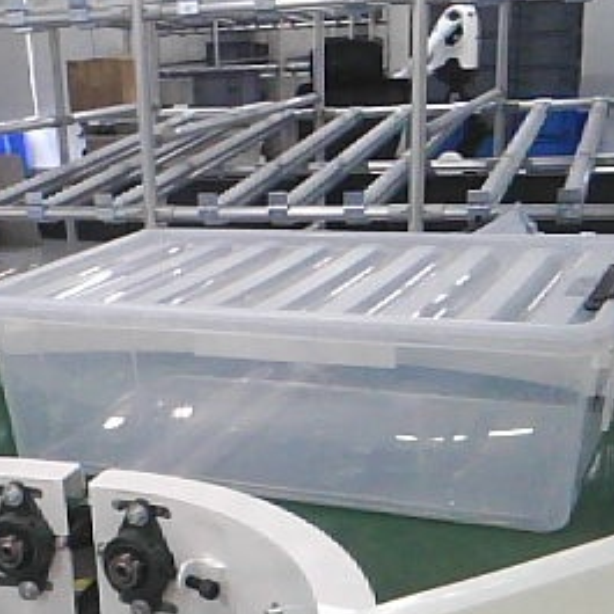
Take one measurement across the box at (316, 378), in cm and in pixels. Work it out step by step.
True span ≈ 55.0 cm
Edges: (2, 375), (609, 382)
Apparent span = sqrt((609 - 2)^2 + (382 - 375)^2) = 607 px
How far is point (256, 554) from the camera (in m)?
0.868
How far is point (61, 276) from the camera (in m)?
1.138
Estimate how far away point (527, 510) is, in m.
0.916
